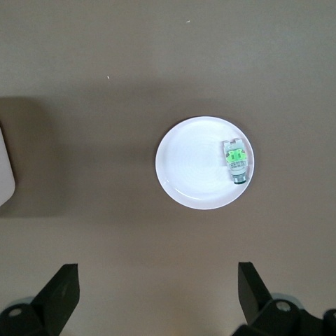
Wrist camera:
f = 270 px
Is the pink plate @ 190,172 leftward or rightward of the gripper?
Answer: right
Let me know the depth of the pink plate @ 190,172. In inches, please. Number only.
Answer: 21
